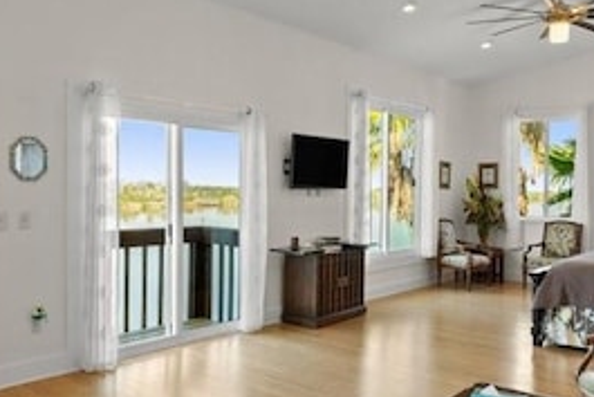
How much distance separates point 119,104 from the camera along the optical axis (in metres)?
4.78

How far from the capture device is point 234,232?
5930 millimetres

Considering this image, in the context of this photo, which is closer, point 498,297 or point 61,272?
point 61,272

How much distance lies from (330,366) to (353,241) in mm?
2544

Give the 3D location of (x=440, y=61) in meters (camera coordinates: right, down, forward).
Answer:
(1.85, -1.77, 7.96)

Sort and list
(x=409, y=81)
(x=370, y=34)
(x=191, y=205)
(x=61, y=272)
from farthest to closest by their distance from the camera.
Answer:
(x=409, y=81) > (x=370, y=34) > (x=191, y=205) > (x=61, y=272)

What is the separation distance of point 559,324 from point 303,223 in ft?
8.63

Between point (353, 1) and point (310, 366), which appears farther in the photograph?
point (353, 1)

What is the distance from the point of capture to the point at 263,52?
6002mm

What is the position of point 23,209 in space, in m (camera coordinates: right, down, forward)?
(-1.89, 0.07, 4.32)

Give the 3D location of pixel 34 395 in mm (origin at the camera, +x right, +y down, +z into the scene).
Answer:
(-1706, 1275, 4111)

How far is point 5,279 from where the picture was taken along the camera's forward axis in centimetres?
424

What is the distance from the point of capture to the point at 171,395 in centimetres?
414

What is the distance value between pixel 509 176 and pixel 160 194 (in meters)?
5.56

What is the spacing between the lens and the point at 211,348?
17.4 feet

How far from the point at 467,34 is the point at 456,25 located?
424 millimetres

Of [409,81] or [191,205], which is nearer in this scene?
[191,205]

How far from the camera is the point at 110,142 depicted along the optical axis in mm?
4660

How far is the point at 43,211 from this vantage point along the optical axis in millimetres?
4437

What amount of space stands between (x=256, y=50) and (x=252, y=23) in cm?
25

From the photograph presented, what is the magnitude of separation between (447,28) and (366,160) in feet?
5.73

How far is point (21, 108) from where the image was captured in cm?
426

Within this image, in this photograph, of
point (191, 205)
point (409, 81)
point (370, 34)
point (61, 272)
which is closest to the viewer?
point (61, 272)
